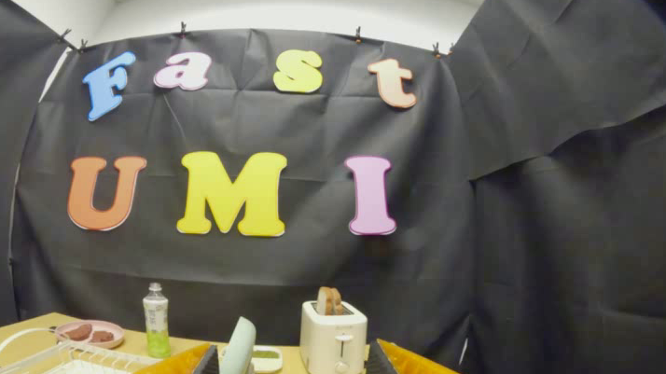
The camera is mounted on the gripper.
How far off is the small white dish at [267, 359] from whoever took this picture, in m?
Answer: 0.586 metres
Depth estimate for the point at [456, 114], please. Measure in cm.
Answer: 107.9 centimetres
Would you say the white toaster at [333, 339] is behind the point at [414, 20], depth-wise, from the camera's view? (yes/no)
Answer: no
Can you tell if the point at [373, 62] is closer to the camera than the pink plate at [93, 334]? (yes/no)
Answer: no
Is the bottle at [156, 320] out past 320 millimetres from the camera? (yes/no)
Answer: yes
